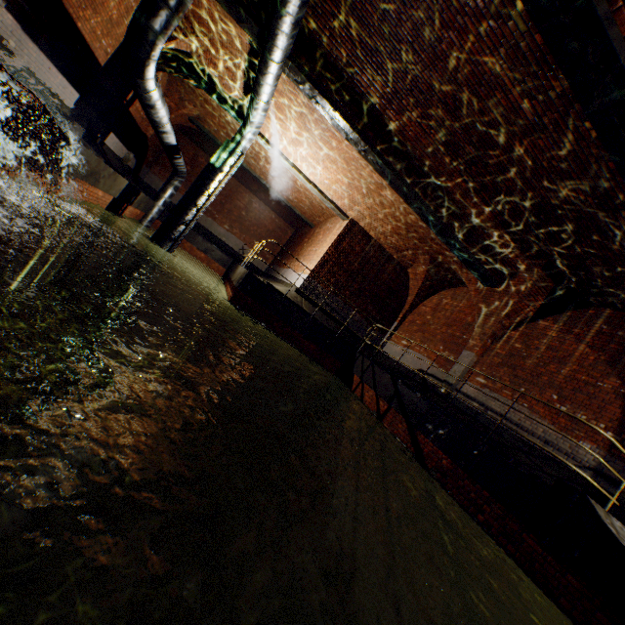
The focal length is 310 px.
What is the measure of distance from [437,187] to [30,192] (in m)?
9.13

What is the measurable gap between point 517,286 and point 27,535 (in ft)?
39.9

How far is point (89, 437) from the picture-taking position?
708 cm

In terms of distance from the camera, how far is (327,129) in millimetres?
9117

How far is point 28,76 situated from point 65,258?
4909mm

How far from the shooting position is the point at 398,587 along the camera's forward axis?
5.98 metres

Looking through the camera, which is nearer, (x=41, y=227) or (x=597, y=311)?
(x=41, y=227)

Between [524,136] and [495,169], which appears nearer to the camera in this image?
[524,136]

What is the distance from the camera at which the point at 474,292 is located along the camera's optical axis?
36.0 ft

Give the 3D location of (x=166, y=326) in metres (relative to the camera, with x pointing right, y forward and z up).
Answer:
(-7.50, 16.06, -0.73)

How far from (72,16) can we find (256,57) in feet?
14.3

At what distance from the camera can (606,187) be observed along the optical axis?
5.09 m

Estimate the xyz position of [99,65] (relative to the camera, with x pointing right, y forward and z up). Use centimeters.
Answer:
(-641, 938, 740)

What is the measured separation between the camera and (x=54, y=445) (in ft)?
21.1

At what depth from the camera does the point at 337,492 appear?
858 centimetres

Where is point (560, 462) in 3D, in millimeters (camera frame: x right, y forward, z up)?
(5521, 6969, -3343)

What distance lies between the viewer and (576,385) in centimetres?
769

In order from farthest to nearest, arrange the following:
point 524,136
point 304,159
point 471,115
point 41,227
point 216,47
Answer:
point 304,159, point 216,47, point 41,227, point 471,115, point 524,136

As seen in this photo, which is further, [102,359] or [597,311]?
[102,359]

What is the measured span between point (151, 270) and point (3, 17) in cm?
668

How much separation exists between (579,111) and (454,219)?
14.1 feet

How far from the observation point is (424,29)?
5035mm

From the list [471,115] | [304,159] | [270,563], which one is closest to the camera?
[471,115]
